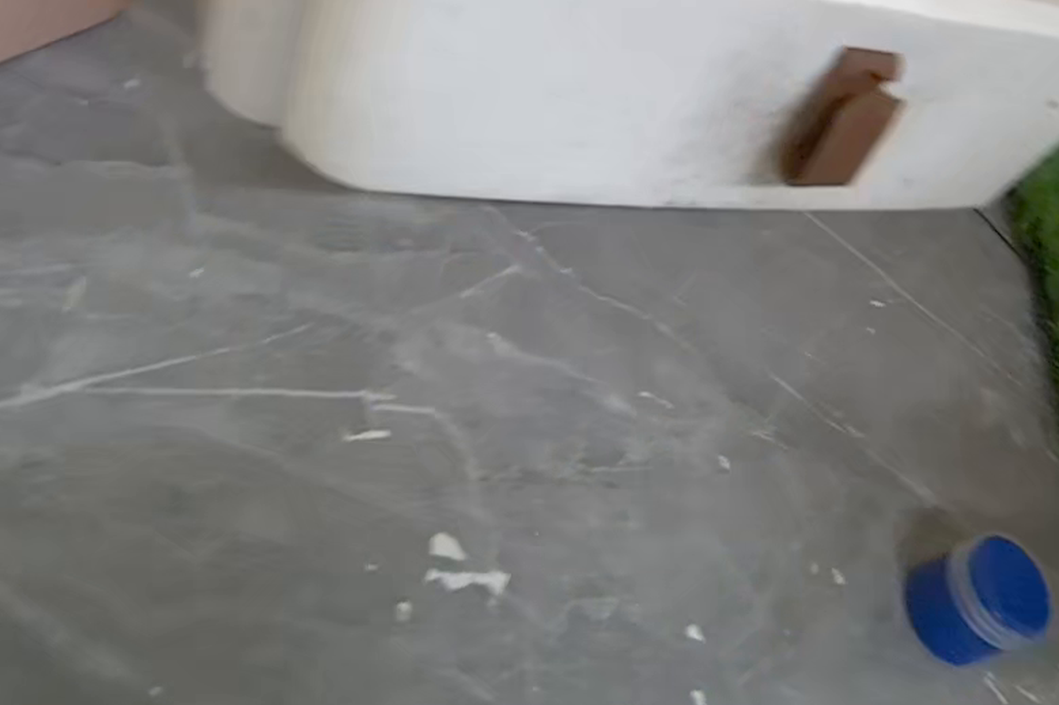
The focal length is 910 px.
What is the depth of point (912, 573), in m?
0.324
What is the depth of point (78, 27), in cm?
30.2
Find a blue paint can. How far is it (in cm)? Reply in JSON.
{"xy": [974, 592], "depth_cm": 29.6}
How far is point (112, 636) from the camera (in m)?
0.217
